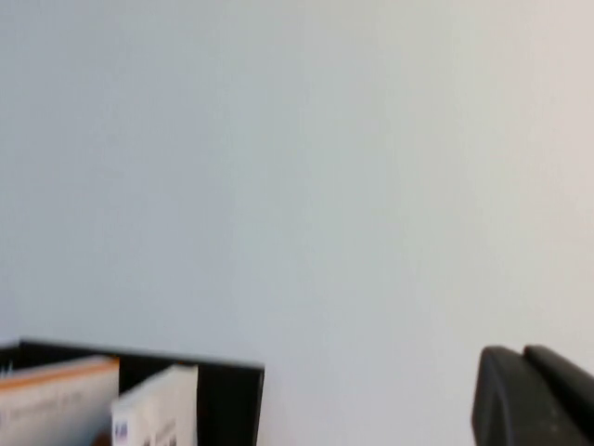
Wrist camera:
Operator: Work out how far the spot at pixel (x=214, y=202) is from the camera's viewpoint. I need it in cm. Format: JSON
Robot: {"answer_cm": 51.9}
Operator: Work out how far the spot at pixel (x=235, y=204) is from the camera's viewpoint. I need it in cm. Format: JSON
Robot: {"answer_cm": 51.6}
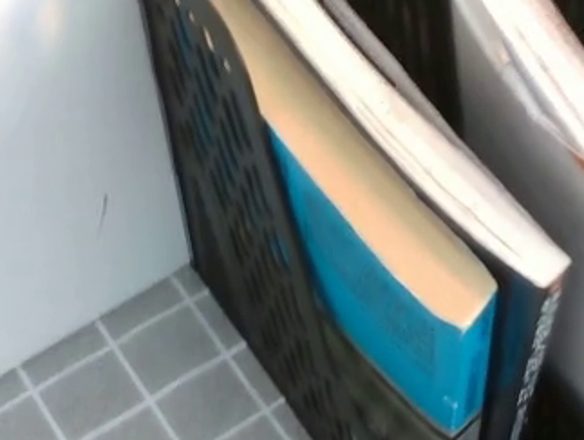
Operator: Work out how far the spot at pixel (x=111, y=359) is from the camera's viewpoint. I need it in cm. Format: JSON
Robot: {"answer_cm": 62.9}
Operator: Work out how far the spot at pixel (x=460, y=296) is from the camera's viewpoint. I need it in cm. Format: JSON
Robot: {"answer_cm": 36.3}
